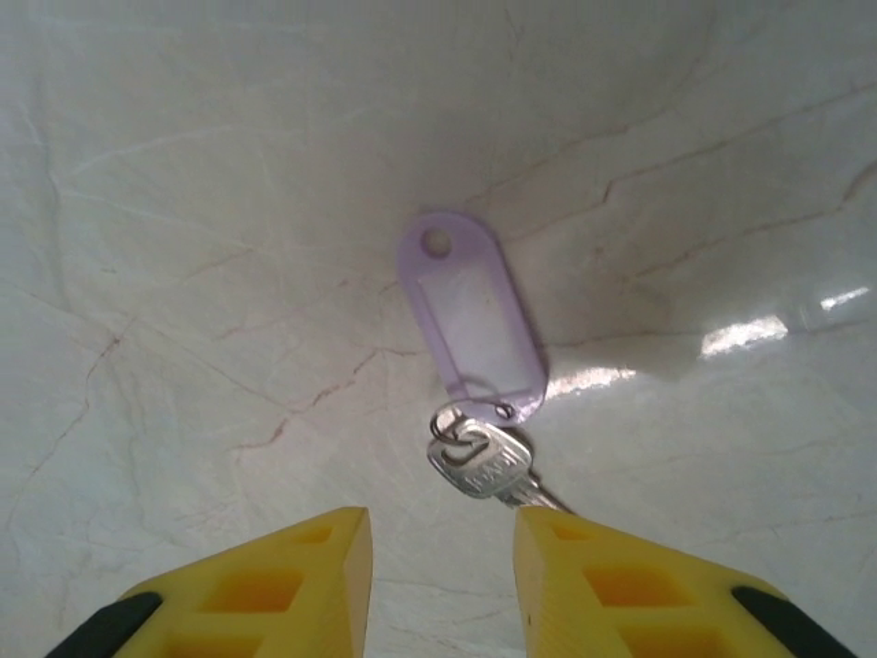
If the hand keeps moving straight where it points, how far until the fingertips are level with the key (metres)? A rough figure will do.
Approximately 0.03 m.
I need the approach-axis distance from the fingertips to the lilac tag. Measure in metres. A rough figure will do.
Approximately 0.03 m.
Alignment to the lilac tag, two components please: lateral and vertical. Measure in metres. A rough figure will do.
Right: 0.00 m / up: 0.03 m.
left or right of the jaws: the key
Right.
